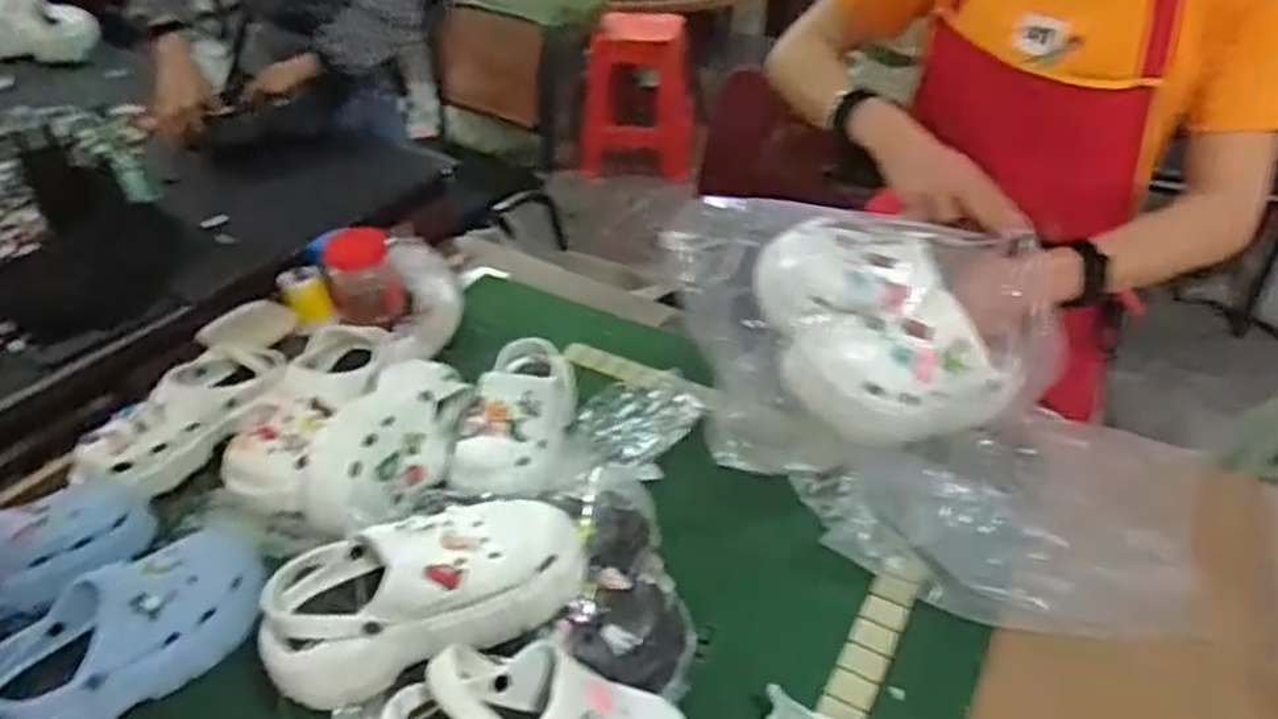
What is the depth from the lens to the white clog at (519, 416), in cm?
100.0
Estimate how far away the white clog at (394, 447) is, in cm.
97.2
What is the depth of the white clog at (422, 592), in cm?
70.3
